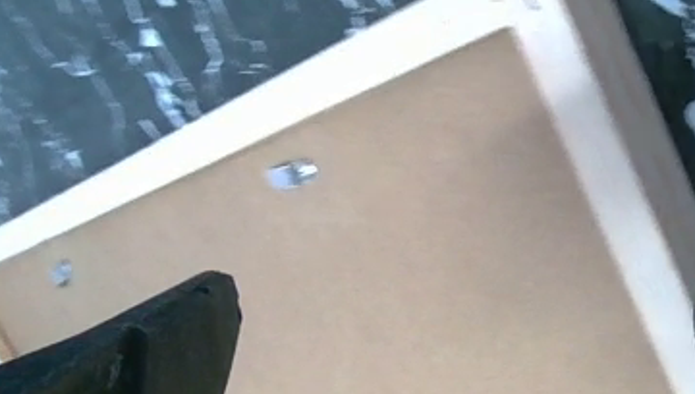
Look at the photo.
distance camera to pixel (267,298)	33 centimetres
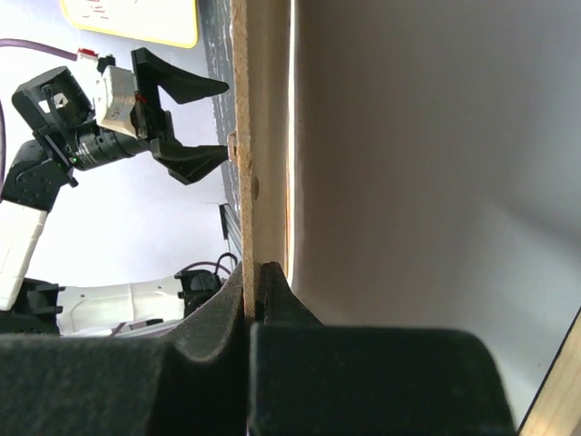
distance camera to pixel (495,121)	17 centimetres
